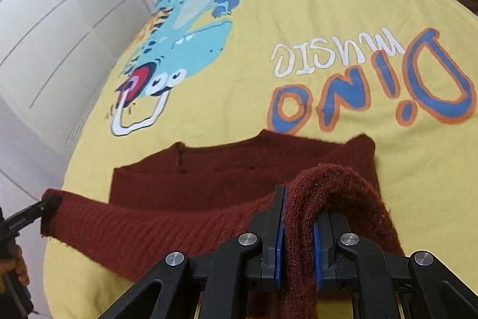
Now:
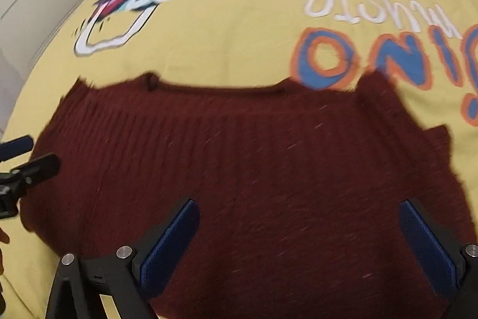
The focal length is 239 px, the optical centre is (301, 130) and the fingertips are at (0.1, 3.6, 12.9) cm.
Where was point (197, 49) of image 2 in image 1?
[206, 120]
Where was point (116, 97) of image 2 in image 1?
[158, 163]
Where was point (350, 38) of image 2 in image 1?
[307, 86]
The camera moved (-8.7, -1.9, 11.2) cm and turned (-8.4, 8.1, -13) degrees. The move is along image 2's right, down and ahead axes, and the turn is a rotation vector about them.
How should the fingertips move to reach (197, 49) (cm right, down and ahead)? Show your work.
In image 1: (206, 120)
Lens distortion: too large to triangulate
Depth by eye ≈ 28.0 cm
Right of the camera ≈ -13.6 cm
Down from the camera ≈ -10.6 cm
From the fingertips = (right, down, depth) - fingertips = (-13.6, -10.6, 28.0) - (0.1, 3.6, 12.9) = (-13.7, -14.2, 15.1) cm
Between the fingers? no
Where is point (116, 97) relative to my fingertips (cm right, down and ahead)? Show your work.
In image 1: (158, 163)
Lens distortion: too large to triangulate
Depth by eye ≈ 22.5 cm
Right of the camera ≈ -22.5 cm
Down from the camera ≈ -4.0 cm
From the fingertips = (right, down, depth) - fingertips = (-22.5, -4.0, 22.5) - (0.1, 3.6, 12.9) = (-22.6, -7.6, 9.6) cm
Between the fingers? no
